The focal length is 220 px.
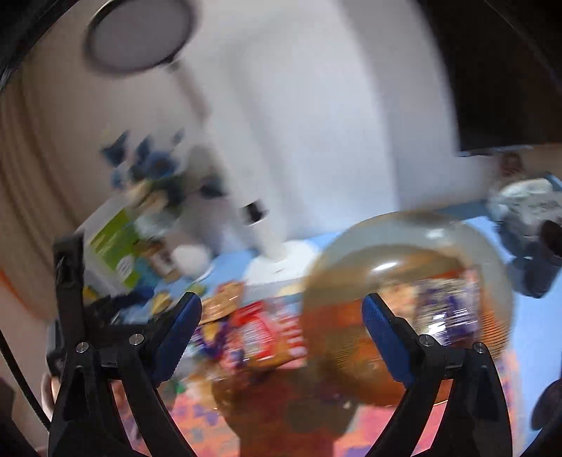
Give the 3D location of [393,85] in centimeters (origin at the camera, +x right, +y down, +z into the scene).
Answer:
(18.3, -23.8, 24.9)

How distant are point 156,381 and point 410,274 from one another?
31.8 centimetres

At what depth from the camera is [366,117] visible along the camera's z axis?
0.30 meters

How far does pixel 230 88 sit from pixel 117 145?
235 mm

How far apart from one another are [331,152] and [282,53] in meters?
0.19

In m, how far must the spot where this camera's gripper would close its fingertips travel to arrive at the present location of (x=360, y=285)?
0.20

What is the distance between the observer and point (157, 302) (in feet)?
1.52

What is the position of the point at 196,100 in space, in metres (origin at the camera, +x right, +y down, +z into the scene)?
(-0.126, -0.202, 0.263)

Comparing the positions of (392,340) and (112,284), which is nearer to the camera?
(392,340)

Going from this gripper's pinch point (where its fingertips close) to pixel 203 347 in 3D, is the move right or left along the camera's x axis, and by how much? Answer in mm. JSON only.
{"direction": "left", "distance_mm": 128}

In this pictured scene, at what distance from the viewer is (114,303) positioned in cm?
20.7

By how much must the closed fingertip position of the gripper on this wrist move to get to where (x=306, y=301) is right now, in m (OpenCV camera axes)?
(0.032, 0.046, 0.126)

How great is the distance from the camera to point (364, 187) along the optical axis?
0.38 m

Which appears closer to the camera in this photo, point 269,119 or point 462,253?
point 462,253

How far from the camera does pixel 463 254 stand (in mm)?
237

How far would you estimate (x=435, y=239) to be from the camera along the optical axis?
0.892ft

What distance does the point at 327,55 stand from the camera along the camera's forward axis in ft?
0.80

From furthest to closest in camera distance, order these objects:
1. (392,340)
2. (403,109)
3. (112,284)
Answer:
(112,284) > (403,109) > (392,340)

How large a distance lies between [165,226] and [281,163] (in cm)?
27.1

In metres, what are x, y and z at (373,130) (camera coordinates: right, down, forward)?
(0.159, -0.176, 0.310)

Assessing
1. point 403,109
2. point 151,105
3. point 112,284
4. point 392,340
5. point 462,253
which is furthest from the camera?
point 112,284

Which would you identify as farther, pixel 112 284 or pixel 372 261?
pixel 112 284

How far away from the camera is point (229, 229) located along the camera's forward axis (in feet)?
1.71

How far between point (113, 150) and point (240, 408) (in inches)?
18.91

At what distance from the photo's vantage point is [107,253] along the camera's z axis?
0.45m

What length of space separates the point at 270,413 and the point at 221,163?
14.82 inches

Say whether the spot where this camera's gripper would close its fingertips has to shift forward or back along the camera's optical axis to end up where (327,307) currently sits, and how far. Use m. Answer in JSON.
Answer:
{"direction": "forward", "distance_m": 0.130}
